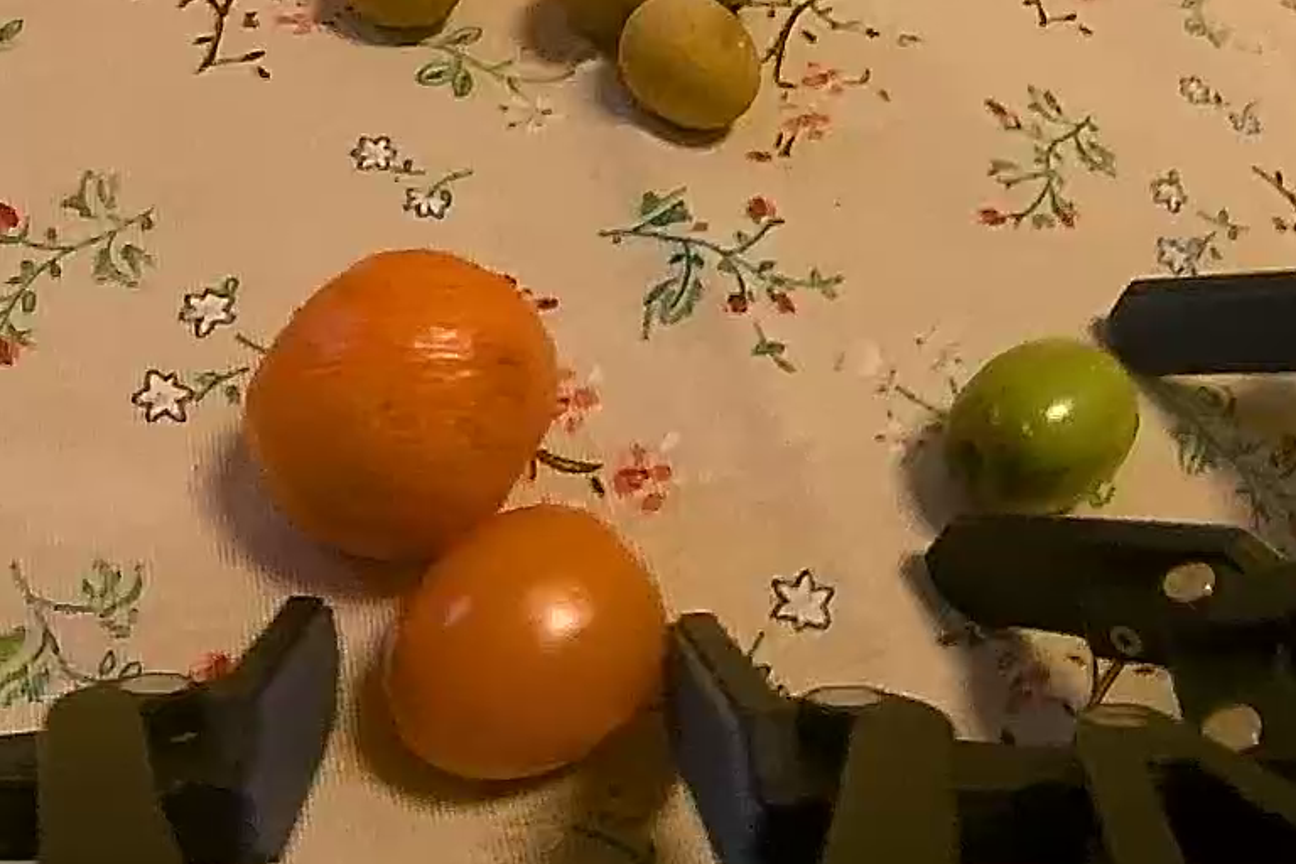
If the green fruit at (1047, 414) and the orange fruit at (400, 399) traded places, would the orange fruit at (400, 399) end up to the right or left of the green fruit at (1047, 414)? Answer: Right.
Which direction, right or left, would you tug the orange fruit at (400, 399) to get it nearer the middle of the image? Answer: Right.
